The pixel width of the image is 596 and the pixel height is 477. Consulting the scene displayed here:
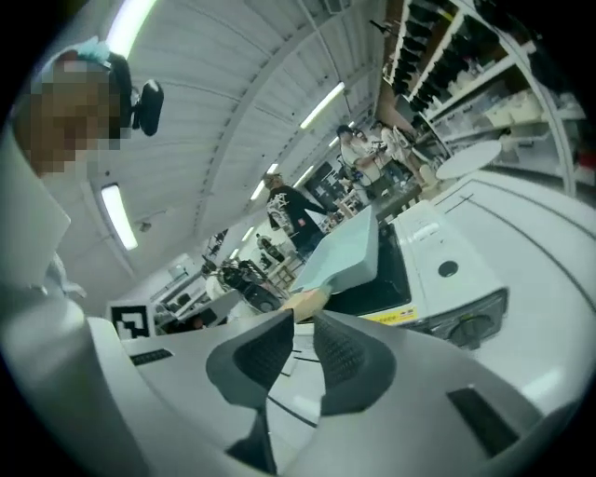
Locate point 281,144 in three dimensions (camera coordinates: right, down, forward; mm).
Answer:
(-528, -2658, 3492)

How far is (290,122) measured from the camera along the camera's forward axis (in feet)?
9.248

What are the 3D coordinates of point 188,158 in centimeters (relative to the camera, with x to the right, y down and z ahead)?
(-182.1, -131.1, 173.6)

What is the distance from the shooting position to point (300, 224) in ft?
4.940

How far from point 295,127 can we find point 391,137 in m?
2.427

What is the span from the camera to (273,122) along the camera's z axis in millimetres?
2467

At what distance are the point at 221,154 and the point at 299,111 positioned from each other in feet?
6.876

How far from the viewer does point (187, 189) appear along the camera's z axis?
225.2 cm

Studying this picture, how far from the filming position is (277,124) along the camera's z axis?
259.7cm

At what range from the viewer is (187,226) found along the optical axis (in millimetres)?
3173

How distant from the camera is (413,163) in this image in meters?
1.991

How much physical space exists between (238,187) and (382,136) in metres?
3.776

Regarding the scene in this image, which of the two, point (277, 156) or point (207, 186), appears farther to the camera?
point (277, 156)

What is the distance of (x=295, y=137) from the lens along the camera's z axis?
349.6 cm

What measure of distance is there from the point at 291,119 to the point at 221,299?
3881 millimetres

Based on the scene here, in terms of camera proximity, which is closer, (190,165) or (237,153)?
(190,165)
